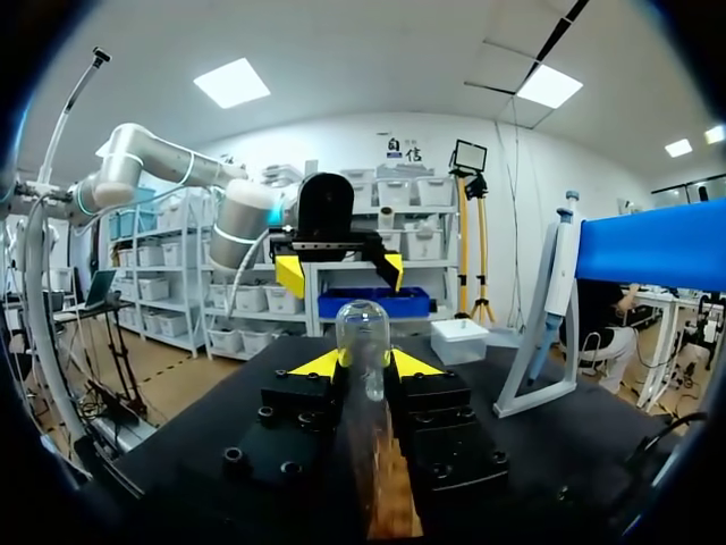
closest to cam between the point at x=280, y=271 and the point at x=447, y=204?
the point at x=280, y=271
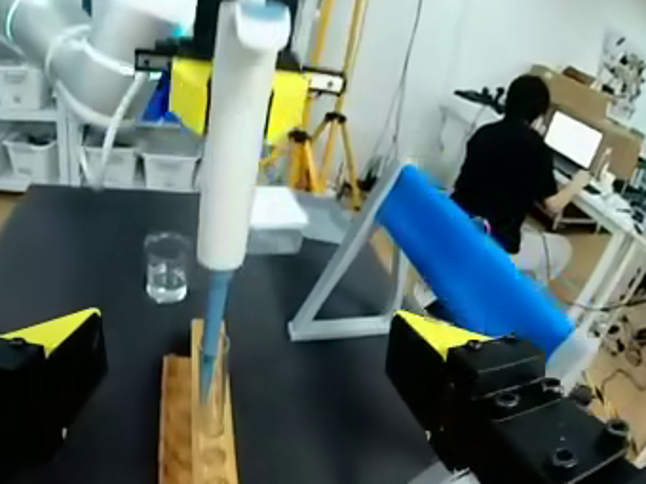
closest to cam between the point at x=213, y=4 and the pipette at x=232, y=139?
the pipette at x=232, y=139
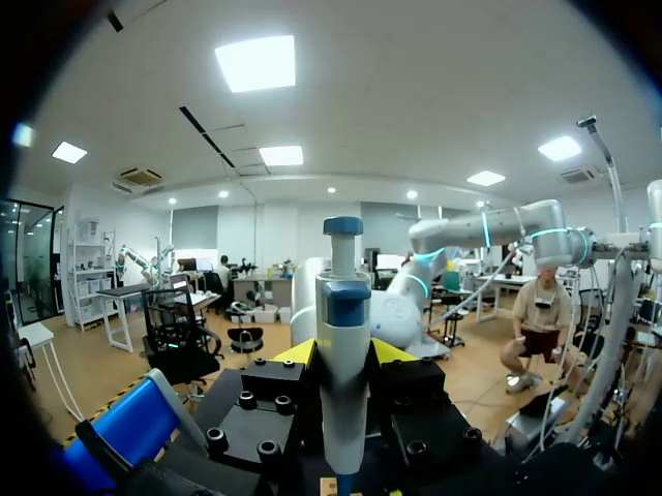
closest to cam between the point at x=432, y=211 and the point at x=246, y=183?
the point at x=246, y=183
